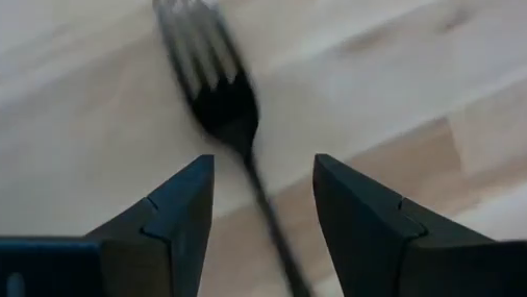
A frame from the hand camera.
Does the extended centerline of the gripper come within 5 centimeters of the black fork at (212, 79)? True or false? True
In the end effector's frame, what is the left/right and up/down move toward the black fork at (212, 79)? 1.9 centimeters left / 2.4 centimeters up
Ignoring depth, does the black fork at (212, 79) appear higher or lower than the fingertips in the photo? Higher
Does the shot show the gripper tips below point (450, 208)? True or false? False
